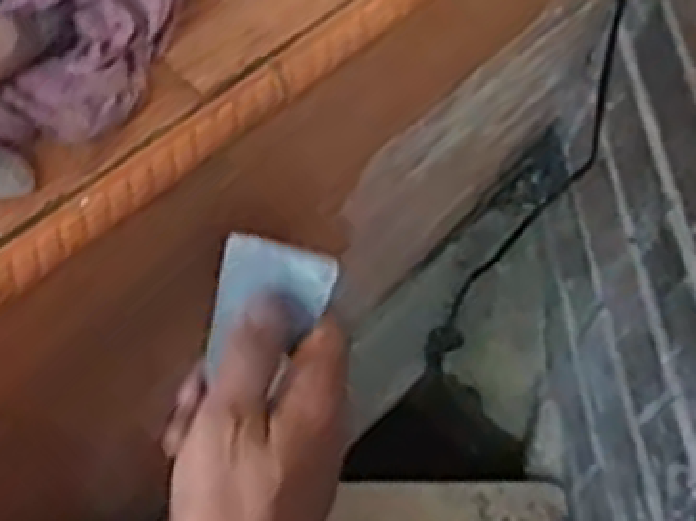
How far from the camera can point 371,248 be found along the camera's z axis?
81.7 cm

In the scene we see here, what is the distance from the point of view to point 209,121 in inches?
19.78

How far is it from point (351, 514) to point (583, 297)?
0.237 m

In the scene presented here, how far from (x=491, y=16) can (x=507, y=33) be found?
4.7cm

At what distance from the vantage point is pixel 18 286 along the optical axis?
45.1cm

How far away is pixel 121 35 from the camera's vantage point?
467 mm

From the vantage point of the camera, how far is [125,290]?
20.82 inches

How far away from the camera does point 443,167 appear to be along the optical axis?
82.0cm

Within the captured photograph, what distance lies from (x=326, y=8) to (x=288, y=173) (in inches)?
3.75

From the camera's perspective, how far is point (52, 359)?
0.516 meters

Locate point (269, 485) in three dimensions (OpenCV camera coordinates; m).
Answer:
(-0.031, 0.086, 0.457)

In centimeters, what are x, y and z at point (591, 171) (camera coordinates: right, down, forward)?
(17.6, -6.7, 89.2)

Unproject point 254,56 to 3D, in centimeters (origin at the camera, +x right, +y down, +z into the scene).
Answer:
(-4.2, -9.2, 52.2)

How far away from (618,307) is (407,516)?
0.219 m

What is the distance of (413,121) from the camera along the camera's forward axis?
70.0 centimetres

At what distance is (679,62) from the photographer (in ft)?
2.574

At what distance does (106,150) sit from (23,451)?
19.0 centimetres

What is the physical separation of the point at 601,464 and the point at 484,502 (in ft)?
0.316
